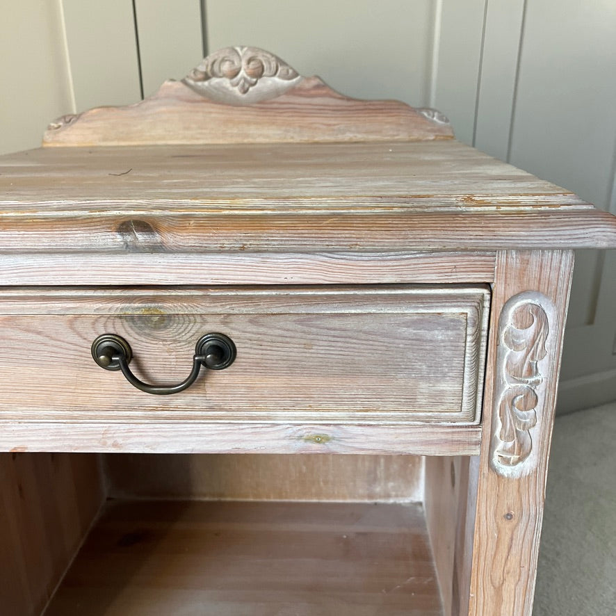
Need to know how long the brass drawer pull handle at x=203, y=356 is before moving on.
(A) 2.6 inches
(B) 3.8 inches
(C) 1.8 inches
(B)
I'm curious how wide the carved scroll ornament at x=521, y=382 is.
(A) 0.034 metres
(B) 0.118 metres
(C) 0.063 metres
(A)
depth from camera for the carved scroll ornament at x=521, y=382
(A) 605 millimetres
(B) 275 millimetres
(A)
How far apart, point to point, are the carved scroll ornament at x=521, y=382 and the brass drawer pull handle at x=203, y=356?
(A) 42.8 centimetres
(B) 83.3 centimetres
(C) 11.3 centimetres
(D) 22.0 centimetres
(D)
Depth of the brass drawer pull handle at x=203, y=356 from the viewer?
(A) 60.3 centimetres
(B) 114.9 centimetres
(A)
